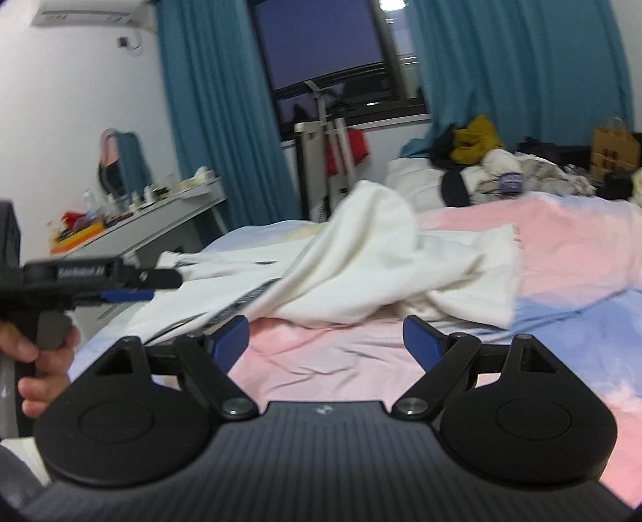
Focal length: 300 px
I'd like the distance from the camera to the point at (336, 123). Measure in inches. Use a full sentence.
The range from the camera to the point at (336, 123) is 58.0 inches.
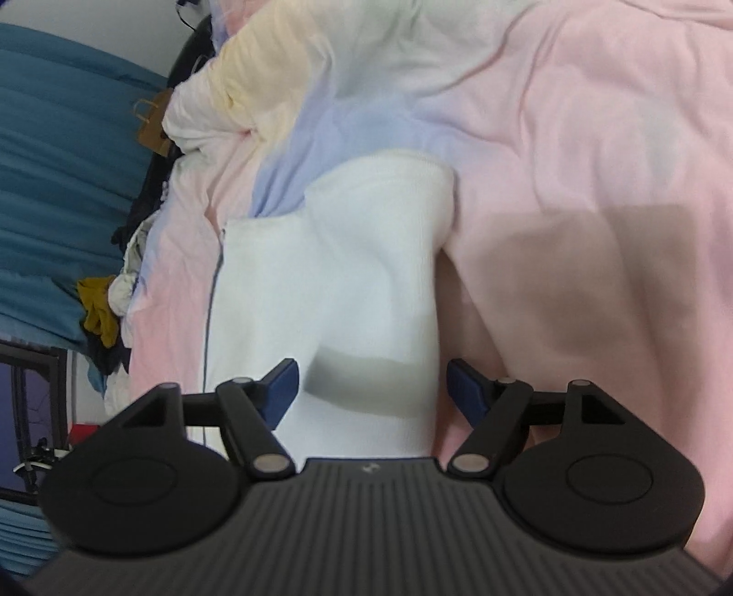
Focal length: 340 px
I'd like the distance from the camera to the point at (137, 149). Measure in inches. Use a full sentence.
The range from the camera to the point at (137, 149) is 50.8 inches.
